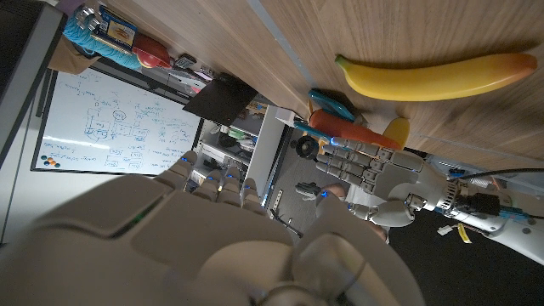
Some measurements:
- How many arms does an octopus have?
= An octopus has eight arms.
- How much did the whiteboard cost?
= I can't tell the whiteboard's price from a photo.
- Where along the depth axis is the point at 180,38, counting from the camera? Report lengths in mm.
= 520
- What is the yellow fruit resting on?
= A wooden tabletop
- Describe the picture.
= A tilted view from a robot's wrist shows robotic hands near a wooden table with a banana and other objects on it, and a whiteboard covered in writing in the background.
- The banana at 438,76 and the point at 476,110: distance? Report lengths in mm.
= 147
